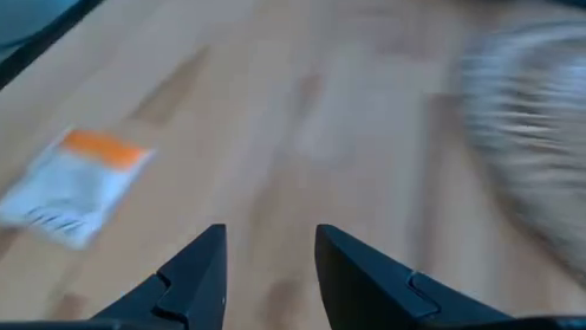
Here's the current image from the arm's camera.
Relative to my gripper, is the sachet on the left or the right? Left
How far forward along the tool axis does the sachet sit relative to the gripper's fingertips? 12.8 cm
